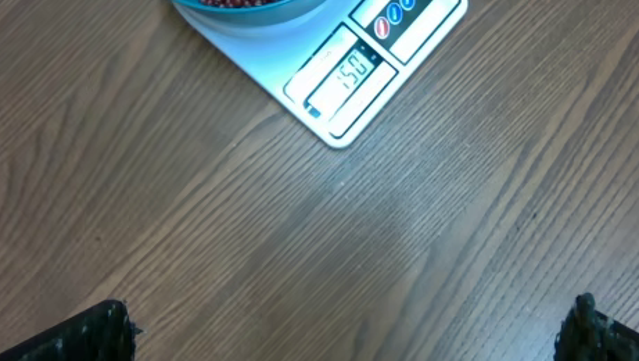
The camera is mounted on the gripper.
The distance between the lens and the scale @ (x=372, y=42) is 322 mm.
The actual distance between the spot at pixel (x=631, y=225) and the scale @ (x=372, y=42) is close to 232 mm.
The spot at pixel (x=438, y=95) sits 334 mm from the camera.
The estimated depth of the spot at pixel (x=631, y=225) from the camera is 312 mm.
